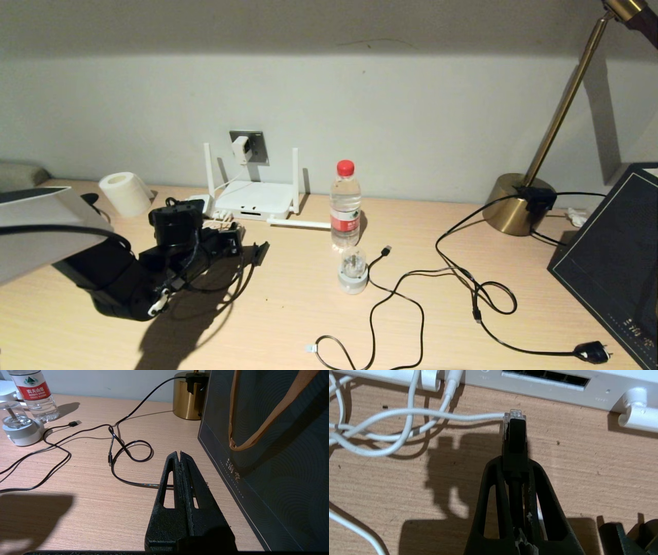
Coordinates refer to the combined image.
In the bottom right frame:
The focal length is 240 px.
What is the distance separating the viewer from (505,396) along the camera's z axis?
0.566ft

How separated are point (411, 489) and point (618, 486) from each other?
12.7 centimetres

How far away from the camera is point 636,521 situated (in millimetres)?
145

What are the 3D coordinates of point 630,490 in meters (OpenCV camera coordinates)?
(0.087, 0.018, 0.152)

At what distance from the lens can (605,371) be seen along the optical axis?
14.4cm

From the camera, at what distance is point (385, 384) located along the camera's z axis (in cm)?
16.7

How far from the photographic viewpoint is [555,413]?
0.17 meters

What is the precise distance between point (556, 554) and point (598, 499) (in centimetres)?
8.4

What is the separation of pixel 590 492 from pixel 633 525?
0.105 ft

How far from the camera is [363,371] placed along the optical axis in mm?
144

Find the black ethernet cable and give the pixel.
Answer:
(514, 439)

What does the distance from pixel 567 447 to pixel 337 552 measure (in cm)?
14.7

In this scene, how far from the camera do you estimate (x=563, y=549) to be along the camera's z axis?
0.258 feet

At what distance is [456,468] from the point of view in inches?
5.79

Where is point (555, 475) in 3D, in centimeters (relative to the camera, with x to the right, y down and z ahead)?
(3.9, 0.8, 15.2)
